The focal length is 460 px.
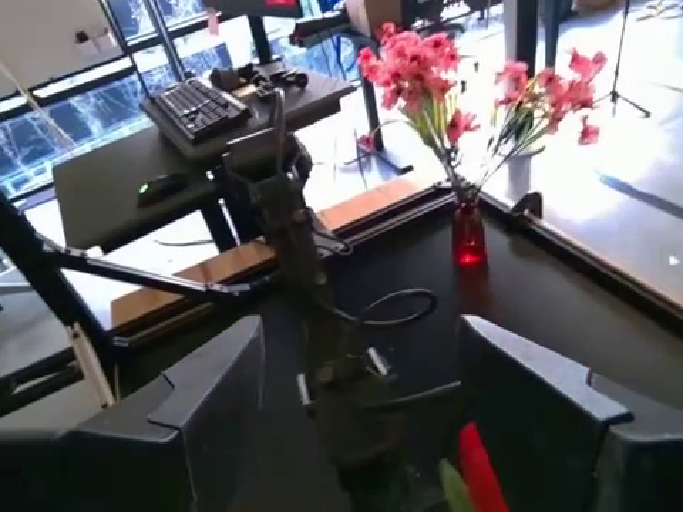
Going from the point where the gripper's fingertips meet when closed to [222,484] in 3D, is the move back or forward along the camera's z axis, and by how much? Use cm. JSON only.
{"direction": "back", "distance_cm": 3.5}

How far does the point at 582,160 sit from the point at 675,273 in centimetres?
95.6

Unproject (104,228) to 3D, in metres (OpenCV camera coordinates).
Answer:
(-0.538, -0.063, 1.026)

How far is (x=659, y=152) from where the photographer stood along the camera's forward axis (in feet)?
7.946

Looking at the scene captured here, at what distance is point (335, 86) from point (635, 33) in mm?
3694

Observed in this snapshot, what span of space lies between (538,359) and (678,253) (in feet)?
7.177

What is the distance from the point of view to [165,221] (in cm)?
105.8

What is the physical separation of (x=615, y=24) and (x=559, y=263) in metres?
4.193

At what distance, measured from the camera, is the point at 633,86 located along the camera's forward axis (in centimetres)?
308.6

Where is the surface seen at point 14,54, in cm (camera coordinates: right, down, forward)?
(-189.2, -116.5, 257.9)

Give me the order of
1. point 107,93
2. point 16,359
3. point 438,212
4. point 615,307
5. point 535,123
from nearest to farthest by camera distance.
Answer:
1. point 535,123
2. point 615,307
3. point 438,212
4. point 16,359
5. point 107,93

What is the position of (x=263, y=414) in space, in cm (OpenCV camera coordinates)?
(-10.6, 21.6, 62.5)

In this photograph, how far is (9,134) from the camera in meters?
2.831

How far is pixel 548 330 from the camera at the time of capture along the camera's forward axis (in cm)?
64.0

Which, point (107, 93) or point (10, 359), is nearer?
point (10, 359)

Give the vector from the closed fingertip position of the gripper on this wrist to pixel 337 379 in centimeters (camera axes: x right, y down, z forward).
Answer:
(-1.0, 7.3, 23.4)

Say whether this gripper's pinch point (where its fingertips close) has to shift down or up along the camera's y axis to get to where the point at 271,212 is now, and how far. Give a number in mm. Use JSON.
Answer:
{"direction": "up", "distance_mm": 60}

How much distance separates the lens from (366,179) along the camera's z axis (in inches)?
106.85

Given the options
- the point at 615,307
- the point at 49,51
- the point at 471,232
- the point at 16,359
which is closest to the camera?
the point at 615,307

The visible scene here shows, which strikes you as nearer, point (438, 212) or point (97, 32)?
point (438, 212)

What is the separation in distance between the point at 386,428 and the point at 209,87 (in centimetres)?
121.5

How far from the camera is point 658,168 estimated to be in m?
2.326

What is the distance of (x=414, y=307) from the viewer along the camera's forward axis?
72.8cm

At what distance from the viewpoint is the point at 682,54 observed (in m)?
3.245

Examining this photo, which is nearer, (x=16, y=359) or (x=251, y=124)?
(x=251, y=124)

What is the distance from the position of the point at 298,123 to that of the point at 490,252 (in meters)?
0.605

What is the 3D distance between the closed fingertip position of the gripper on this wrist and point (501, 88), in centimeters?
52.5
